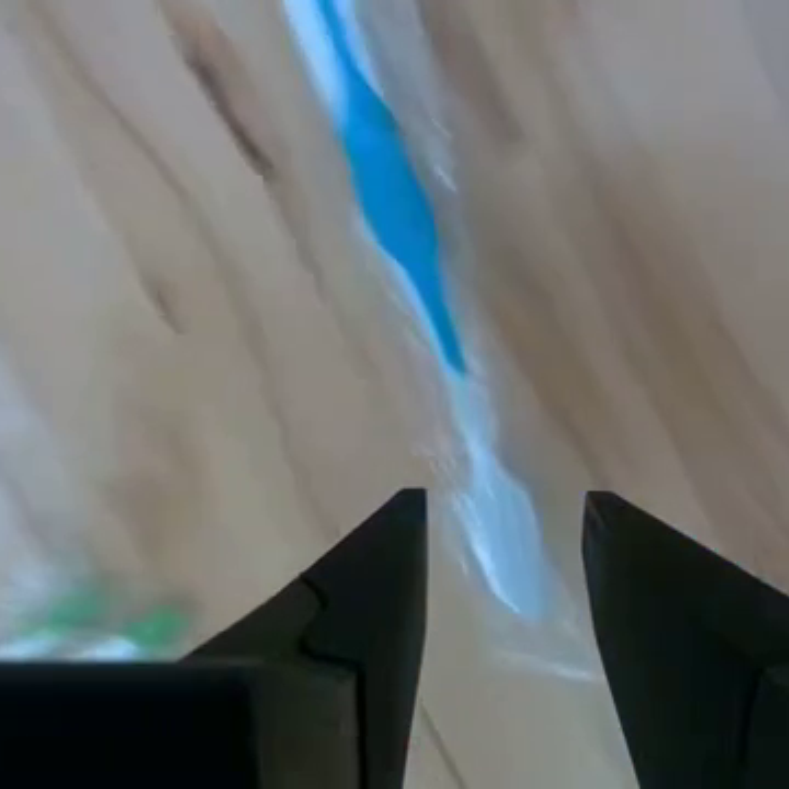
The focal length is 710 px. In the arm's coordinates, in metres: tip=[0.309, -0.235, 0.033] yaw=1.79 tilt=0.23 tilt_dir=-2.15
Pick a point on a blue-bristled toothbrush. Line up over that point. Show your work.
Blue-bristled toothbrush: pixel (494, 502)
Going straight down, the gripper lands at: (523, 445)
Gap right in the picture ≈ -0.006 m
Gap up in the picture ≈ -0.013 m
Picture right, in the arm's axes = (cos(yaw), sin(yaw)) = (cos(1.79), sin(1.79)) = (-0.217, 0.976)
Picture up, in the arm's axes = (-sin(yaw), cos(yaw)) = (-0.976, -0.217)
Move = gap right * picture right + gap up * picture up = -0.006 * (-0.217, 0.976) + (-0.013) * (-0.976, -0.217) = (0.014, -0.003) m
Goal = tip + move = (0.309, -0.235) + (0.014, -0.003) = (0.323, -0.238) m
Length of the move = sqrt(0.014^2 + (-0.003)^2) = 0.014 m
Already lined up (within 0.02 m)? 0.014 < 0.02, so yes
